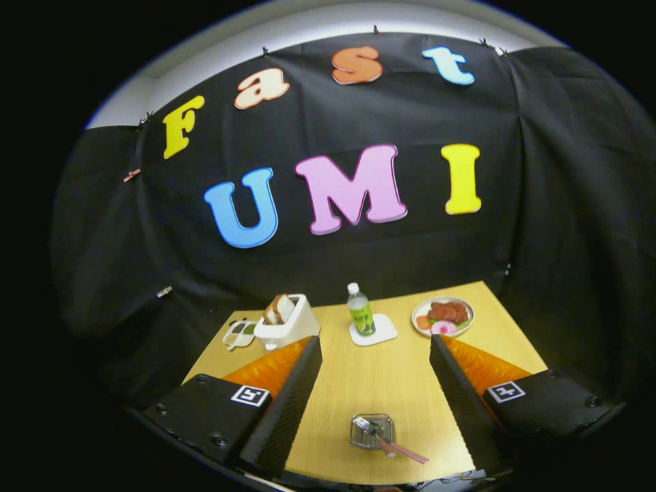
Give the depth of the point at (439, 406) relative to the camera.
32.2 cm
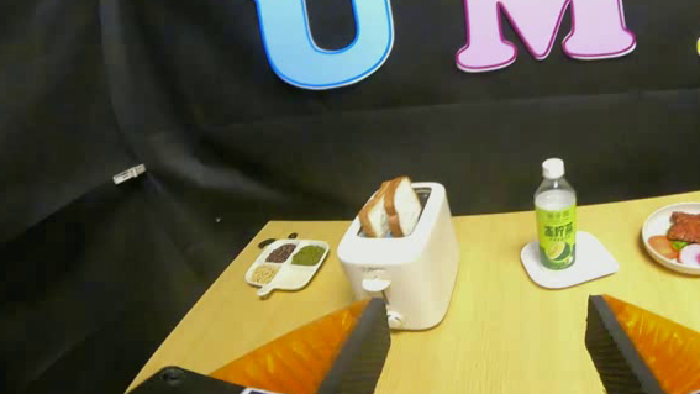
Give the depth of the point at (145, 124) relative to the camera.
105.0 cm
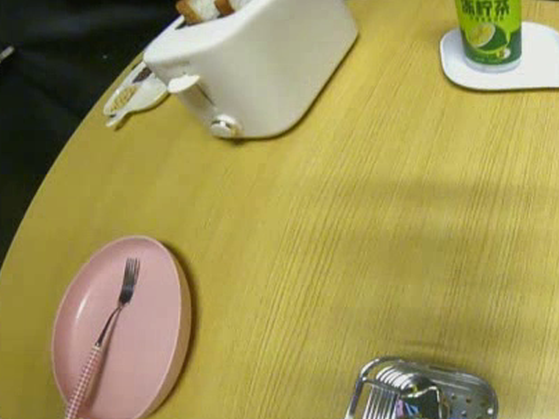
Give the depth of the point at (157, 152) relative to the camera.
60.5 cm
